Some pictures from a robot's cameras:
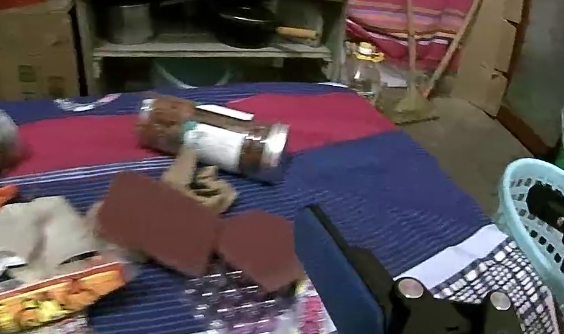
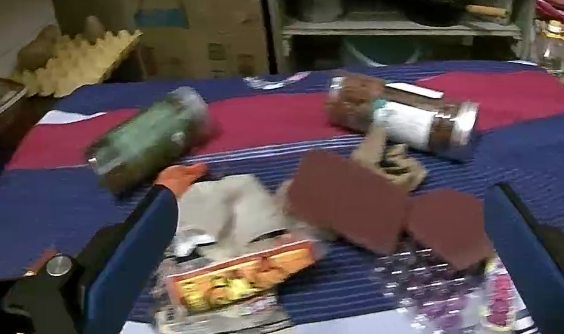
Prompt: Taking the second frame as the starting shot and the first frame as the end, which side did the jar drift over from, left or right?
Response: Right.

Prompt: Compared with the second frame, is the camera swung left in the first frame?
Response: No.

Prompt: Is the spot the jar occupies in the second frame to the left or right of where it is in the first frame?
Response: Right.

